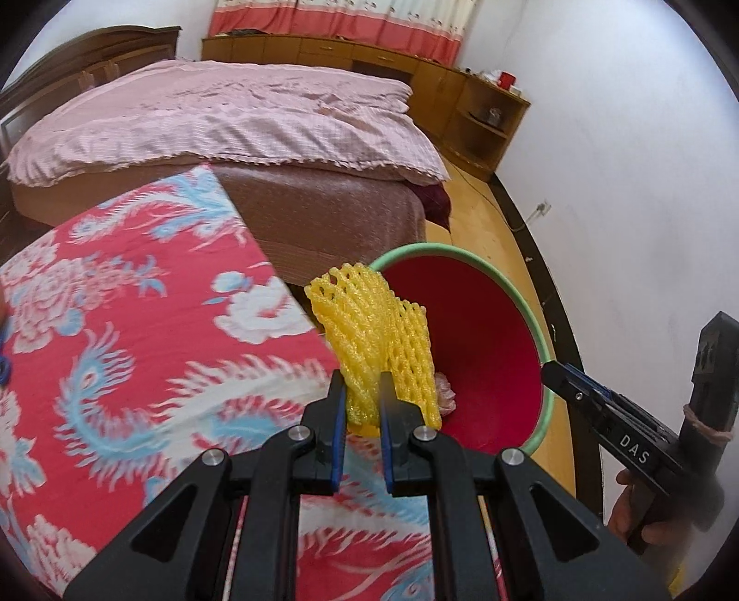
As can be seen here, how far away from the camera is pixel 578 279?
1.014m

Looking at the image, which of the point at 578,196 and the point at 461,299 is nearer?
the point at 461,299

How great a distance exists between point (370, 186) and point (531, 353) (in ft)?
1.485

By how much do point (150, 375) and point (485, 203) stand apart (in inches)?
80.93

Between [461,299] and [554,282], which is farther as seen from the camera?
[554,282]

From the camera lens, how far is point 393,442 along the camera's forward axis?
7.5 cm

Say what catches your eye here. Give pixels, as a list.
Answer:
- yellow foam fruit net [374,333]

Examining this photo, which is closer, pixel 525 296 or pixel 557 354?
pixel 557 354

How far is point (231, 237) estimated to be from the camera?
0.789 ft

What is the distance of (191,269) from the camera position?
0.683 feet

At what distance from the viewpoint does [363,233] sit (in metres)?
0.617

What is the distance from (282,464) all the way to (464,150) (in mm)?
2651

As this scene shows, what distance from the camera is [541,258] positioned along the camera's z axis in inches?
51.14

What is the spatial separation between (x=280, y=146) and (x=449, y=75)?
234.6cm

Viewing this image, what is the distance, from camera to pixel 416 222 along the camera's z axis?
0.636 meters

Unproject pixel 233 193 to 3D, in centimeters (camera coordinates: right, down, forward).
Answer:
(-29.5, -25.1, 55.2)

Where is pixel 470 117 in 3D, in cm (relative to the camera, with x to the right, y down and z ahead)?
(85.7, -154.3, 183.6)

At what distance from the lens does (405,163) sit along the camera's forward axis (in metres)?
0.542
